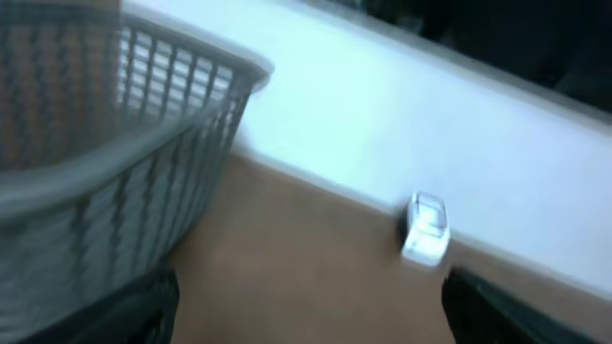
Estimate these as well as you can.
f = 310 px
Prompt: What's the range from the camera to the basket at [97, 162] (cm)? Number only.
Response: 17.2

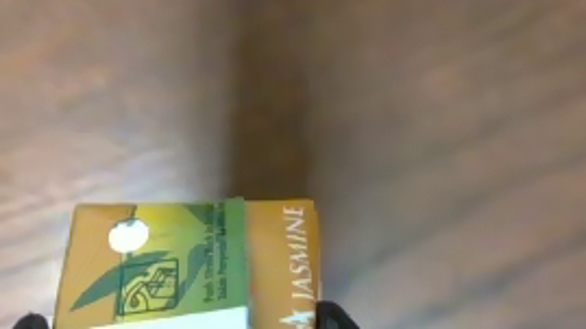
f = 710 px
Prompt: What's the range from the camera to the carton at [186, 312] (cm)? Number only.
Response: 8.9

